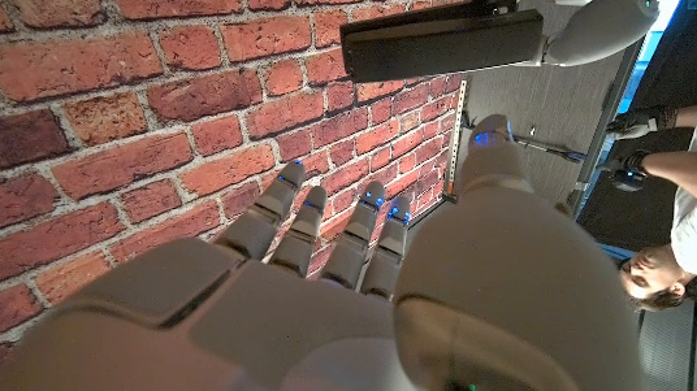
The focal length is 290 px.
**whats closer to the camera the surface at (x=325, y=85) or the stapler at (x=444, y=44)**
Closer: the stapler at (x=444, y=44)

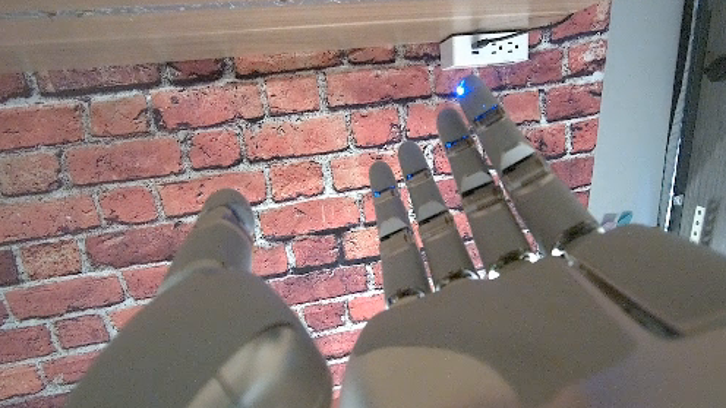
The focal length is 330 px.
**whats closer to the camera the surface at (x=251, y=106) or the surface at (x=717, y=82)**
Closer: the surface at (x=251, y=106)

